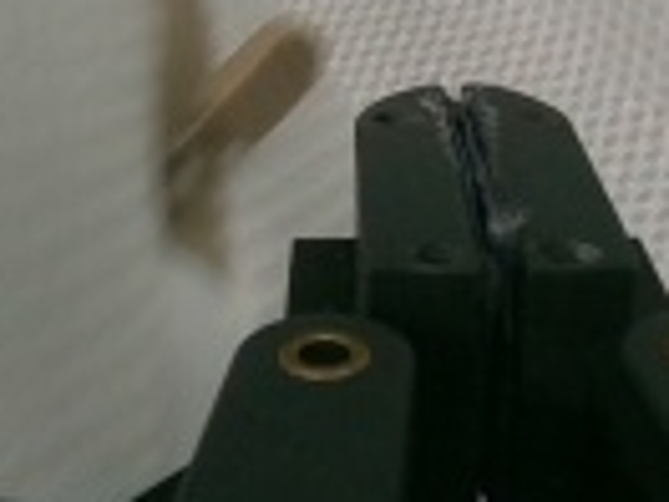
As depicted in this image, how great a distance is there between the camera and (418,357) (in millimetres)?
80

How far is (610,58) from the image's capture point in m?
0.210

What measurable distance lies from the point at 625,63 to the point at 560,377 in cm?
14.3

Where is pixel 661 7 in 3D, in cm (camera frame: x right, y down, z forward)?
(6.4, -4.8, 21.0)

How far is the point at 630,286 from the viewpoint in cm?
7.8

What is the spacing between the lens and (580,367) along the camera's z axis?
0.260ft

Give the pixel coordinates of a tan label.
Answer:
(240,88)

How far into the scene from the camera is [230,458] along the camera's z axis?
0.216 ft

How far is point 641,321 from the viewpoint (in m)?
0.078

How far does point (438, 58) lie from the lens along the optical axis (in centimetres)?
22.0

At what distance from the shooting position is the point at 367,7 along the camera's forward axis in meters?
0.229

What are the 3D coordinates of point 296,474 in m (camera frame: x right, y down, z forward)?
(-0.002, 0.013, 0.065)
